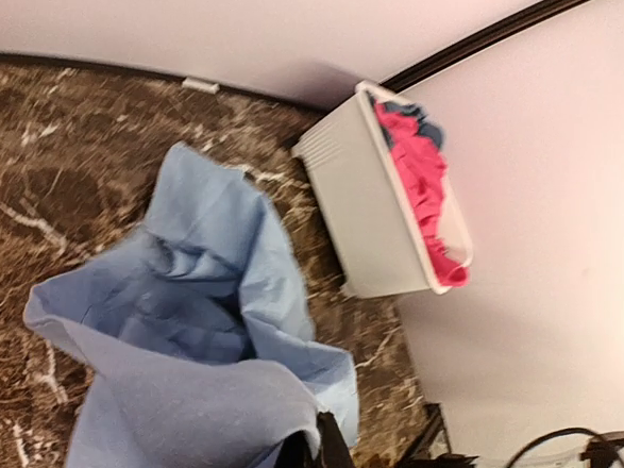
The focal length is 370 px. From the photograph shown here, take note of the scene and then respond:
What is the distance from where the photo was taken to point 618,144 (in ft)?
1.640

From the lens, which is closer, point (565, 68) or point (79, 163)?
point (79, 163)

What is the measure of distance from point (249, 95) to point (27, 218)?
0.426 m

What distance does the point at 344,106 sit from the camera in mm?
538

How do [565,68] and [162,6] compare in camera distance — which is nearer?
[162,6]

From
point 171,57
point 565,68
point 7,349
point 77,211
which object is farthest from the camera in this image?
point 565,68

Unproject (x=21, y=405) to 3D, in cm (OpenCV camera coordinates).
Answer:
(-24.7, 14.7, 21.7)

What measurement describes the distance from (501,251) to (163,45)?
0.698 meters

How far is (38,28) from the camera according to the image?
284 mm

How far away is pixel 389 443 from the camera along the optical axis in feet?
1.904

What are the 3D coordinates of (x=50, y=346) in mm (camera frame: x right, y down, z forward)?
(-233, 100, 257)

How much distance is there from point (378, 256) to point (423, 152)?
0.880 feet

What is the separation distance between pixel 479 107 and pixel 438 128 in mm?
99

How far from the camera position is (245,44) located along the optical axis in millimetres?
484

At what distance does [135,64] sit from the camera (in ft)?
1.405

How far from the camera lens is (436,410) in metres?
0.753

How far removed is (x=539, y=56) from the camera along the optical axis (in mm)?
569

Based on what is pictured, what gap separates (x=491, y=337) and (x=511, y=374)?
0.325 feet

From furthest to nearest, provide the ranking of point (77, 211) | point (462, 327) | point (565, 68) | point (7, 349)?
point (462, 327) → point (565, 68) → point (77, 211) → point (7, 349)

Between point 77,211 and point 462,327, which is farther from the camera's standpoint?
point 462,327

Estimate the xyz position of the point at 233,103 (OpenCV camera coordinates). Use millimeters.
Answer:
(-124, -206, 545)

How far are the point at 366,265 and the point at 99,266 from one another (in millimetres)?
388

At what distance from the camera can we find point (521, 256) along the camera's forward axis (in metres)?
0.644
